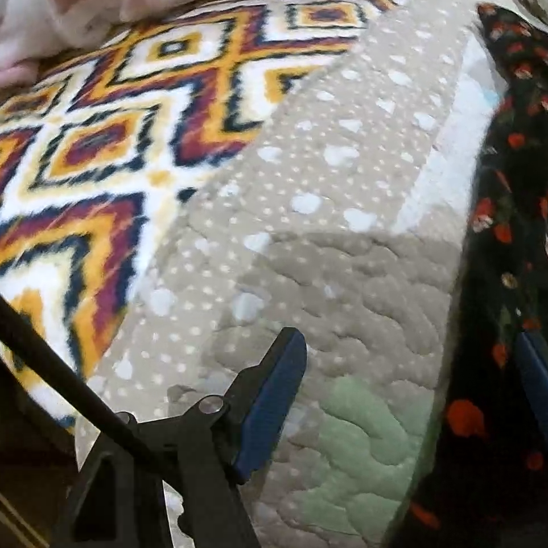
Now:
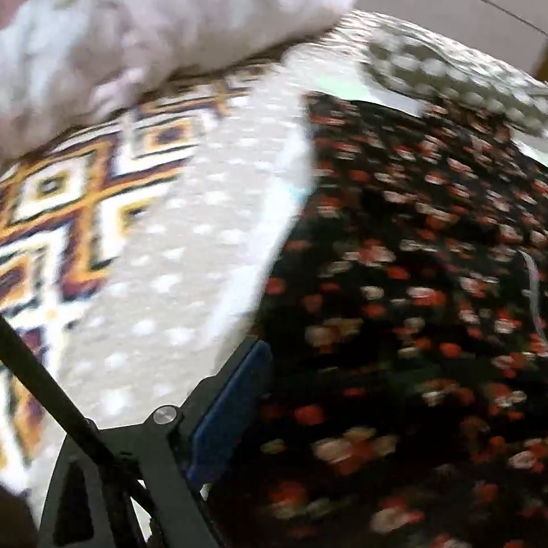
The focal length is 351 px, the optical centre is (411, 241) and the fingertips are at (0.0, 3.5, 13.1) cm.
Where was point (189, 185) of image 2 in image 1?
[362, 60]
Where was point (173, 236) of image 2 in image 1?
[348, 106]
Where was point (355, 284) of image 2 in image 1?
out of view
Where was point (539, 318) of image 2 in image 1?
out of view
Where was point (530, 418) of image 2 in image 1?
out of view
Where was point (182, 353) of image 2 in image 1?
[362, 242]
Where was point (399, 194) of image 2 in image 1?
out of view
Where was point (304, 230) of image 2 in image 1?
[522, 124]
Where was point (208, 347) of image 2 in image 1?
[403, 238]
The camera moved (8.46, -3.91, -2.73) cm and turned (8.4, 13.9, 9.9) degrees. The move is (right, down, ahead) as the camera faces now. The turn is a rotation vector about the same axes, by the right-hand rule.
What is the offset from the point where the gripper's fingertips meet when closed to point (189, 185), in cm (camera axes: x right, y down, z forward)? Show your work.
Same point in image 1: (362, 60)
Lens distortion: too large to triangulate
Depth by eye ≈ 26.6 cm
Right of the camera ≈ -19.9 cm
Down from the camera ≈ -5.0 cm
Offset = (right, down, depth) − fingertips = (-19.9, -5.0, 26.6) − (0.0, 3.5, 13.1) = (-19.9, -8.5, 13.5) cm
Would closing now pinch that exact spot? no
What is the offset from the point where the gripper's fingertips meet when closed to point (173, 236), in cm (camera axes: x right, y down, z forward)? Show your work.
Same point in image 1: (348, 106)
Lens distortion: too large to triangulate
Depth by eye ≈ 22.7 cm
Right of the camera ≈ -18.5 cm
Down from the camera ≈ -0.4 cm
Offset = (right, down, depth) − fingertips = (-18.5, -0.4, 22.7) − (0.0, 3.5, 13.1) = (-18.5, -3.9, 9.6) cm
Would closing now pinch that exact spot? no
